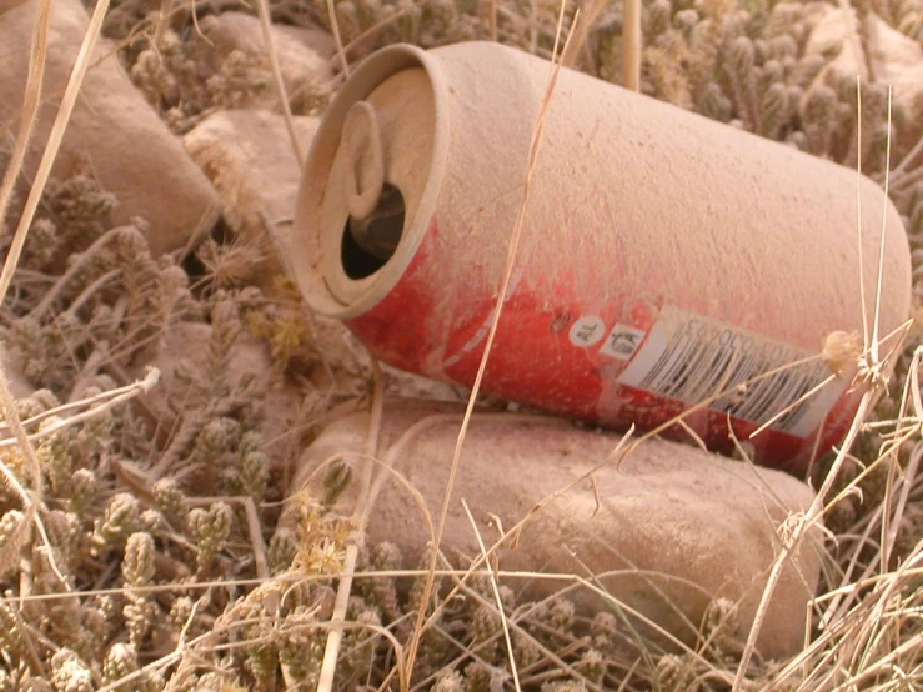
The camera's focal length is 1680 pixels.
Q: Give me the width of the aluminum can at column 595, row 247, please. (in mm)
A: 59 millimetres
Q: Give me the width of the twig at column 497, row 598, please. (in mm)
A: 1 millimetre
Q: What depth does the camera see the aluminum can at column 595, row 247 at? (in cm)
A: 30.0 centimetres
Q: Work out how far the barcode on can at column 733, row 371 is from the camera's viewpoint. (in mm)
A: 312 millimetres
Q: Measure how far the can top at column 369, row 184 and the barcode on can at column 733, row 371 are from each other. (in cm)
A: 7.6 centimetres
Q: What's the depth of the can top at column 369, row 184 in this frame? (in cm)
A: 31.1 centimetres
